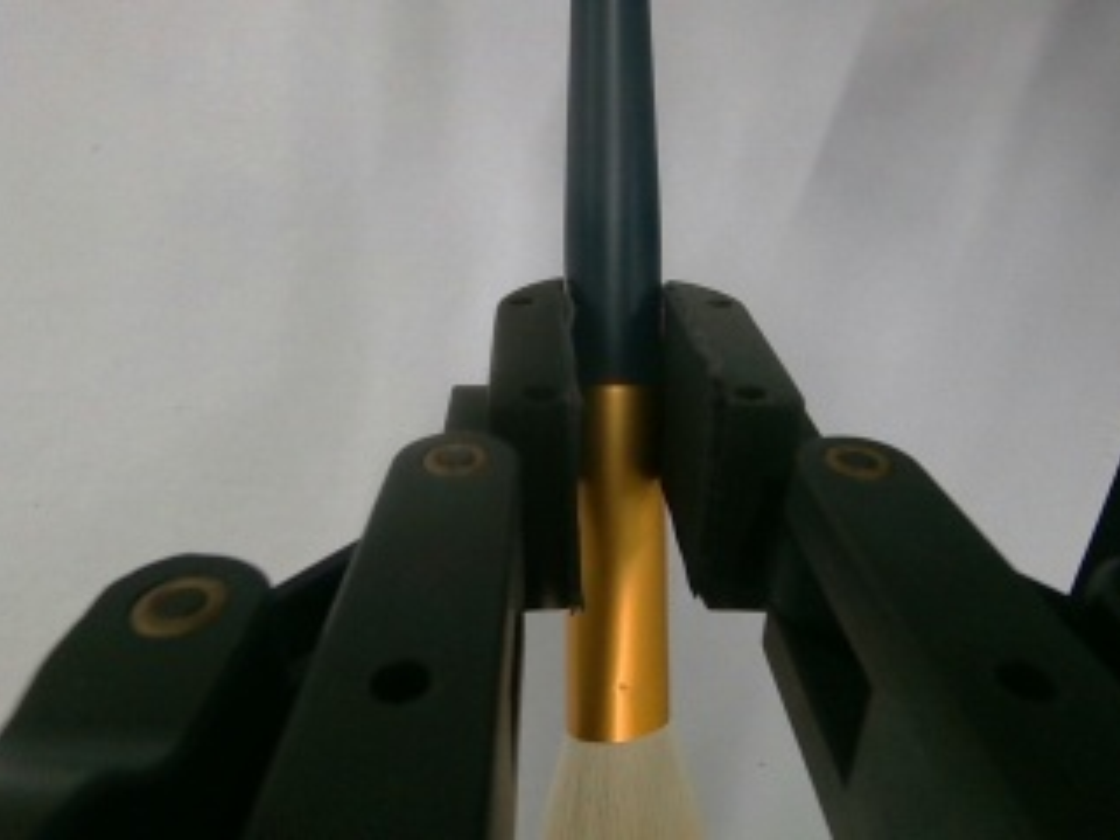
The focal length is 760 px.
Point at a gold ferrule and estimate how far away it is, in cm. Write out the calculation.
Pixel: (617, 628)
Endpoints: (617, 386), (617, 740)
Size in the image = 740 − 386 = 354 px
True size ≈ 4.8 cm
Distance from the camera = focal length × true size ÷ size in the image = 760 × 4.8 ÷ 354 = 10.3 cm
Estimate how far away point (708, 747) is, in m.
0.17
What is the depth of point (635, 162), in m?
0.11
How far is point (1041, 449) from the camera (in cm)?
18.8
